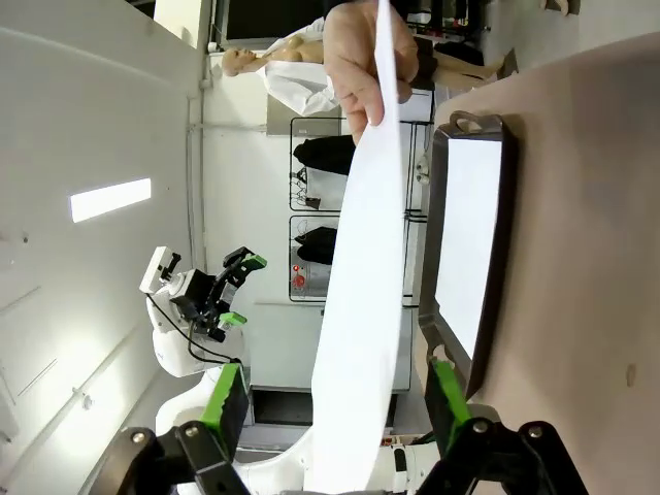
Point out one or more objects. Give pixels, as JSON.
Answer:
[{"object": "sheet", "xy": [361, 289]}]

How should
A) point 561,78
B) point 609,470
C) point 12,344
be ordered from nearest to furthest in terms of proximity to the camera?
point 609,470 < point 561,78 < point 12,344

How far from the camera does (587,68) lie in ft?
0.631

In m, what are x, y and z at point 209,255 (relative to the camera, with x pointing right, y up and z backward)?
(-1.280, 0.047, -4.178)

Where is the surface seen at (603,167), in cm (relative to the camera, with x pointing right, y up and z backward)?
(18.8, 6.1, -19.5)

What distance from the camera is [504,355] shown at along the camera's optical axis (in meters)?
0.353

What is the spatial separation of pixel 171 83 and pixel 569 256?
11.577 feet

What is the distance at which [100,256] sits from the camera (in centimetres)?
235.2

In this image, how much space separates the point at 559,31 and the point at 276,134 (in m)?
2.905

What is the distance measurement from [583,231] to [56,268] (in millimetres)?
2475

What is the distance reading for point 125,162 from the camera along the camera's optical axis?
8.306ft

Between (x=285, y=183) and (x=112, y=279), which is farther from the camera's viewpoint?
(x=285, y=183)

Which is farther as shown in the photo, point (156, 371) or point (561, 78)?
point (156, 371)

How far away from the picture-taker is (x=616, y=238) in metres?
0.187

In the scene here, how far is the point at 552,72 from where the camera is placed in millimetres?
240

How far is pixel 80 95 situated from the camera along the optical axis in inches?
74.56

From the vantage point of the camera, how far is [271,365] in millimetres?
4567

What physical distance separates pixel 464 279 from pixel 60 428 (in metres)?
2.532
